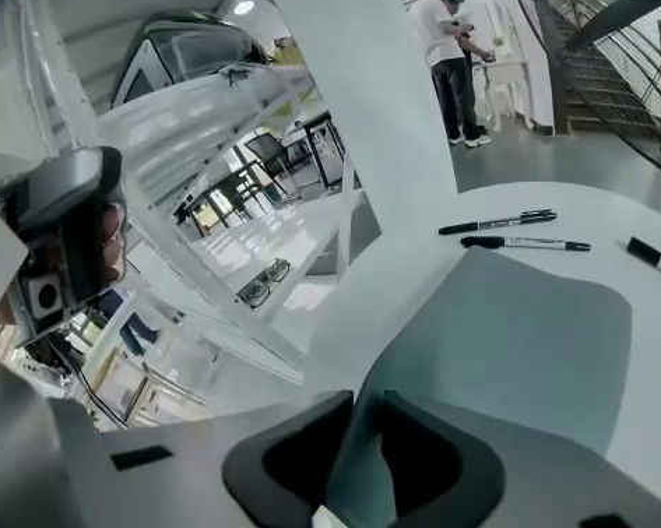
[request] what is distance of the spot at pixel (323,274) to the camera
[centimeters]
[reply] Somewhere near 132.6 cm.
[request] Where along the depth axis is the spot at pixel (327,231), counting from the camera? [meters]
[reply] 0.581 m from the camera.
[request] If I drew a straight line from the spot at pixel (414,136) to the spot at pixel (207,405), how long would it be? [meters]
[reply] ~1.905 m
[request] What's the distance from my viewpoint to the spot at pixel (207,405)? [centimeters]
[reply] About 126.5 cm from the camera.
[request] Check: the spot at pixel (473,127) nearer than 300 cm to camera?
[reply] yes
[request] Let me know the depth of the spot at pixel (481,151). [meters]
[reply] It's roughly 1.508 m from the lens.
